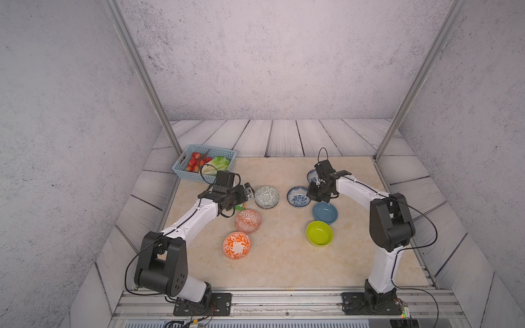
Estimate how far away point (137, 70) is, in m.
0.855
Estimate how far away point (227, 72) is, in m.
0.904
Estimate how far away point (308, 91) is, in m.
0.967
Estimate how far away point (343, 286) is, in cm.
79.5
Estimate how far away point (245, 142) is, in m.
1.194
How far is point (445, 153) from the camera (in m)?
0.797
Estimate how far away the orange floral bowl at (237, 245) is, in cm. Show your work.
Physical size ≈ 11.0 cm
Opposite edges: (237, 231), (237, 259)
Size in the image = 259 − 231 = 28 px
Focal length ≈ 210 px
Depth = focal length × physical size ÷ size in the image = 210 × 11.0 ÷ 28 = 82.5 cm
